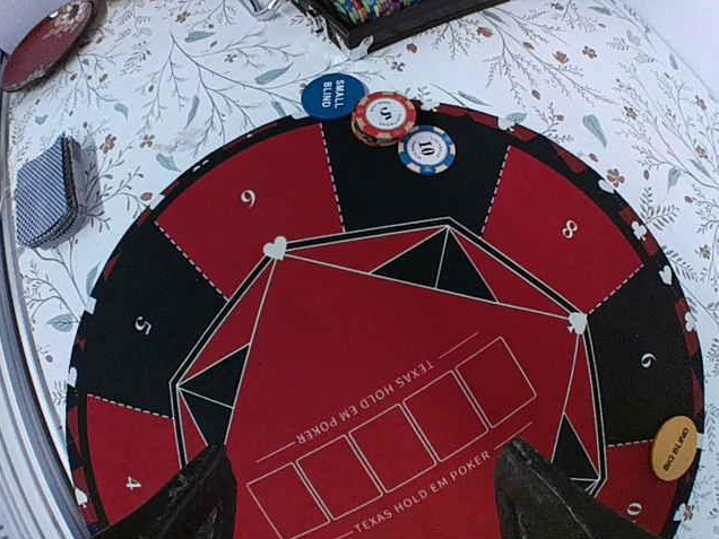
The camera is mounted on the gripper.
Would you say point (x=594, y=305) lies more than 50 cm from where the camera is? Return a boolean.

false

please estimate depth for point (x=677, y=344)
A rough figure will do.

21 cm

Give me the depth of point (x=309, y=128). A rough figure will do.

27 cm

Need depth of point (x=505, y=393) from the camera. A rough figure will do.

22 cm

